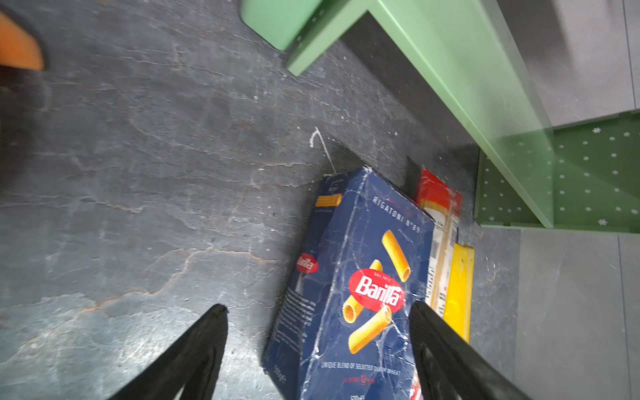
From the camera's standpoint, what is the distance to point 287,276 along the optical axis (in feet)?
0.78

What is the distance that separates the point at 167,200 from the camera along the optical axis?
182 mm

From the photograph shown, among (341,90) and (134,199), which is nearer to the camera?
(134,199)

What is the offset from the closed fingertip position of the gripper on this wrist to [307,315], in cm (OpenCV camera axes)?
(-0.9, 4.4, 8.8)

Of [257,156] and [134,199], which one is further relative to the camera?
[257,156]

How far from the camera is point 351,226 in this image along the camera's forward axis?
20.4 cm

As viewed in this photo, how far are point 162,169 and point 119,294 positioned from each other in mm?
90

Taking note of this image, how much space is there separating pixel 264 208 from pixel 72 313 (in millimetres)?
146

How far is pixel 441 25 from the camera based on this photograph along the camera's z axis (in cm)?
20.2

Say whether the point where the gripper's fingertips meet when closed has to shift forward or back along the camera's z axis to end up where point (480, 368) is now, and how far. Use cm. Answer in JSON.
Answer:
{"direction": "back", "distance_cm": 3.4}

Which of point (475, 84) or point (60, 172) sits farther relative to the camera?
point (475, 84)

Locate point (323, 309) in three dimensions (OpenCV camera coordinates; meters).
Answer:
(0.003, 0.090, 0.181)

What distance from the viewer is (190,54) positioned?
19.8 centimetres

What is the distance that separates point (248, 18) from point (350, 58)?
0.486ft

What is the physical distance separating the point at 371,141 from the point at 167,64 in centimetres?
24.8

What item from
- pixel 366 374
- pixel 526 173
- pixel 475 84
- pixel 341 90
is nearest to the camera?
pixel 366 374

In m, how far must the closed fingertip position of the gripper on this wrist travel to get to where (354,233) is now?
0.12

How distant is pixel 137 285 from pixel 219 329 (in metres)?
0.12

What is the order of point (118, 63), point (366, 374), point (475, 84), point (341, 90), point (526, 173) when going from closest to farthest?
point (118, 63), point (366, 374), point (475, 84), point (341, 90), point (526, 173)

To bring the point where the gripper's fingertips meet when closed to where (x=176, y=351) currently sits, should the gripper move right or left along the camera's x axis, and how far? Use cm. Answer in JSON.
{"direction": "left", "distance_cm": 4.2}

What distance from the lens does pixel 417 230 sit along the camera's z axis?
0.27m

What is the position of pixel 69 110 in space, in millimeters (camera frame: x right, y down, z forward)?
(-172, -51, 154)

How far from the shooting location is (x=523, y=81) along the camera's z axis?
1.128 ft

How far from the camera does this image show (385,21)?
0.16m

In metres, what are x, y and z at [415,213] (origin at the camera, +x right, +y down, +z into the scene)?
(0.112, 0.025, 0.262)

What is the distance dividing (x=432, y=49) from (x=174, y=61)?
22.0 centimetres

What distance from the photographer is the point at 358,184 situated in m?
0.21
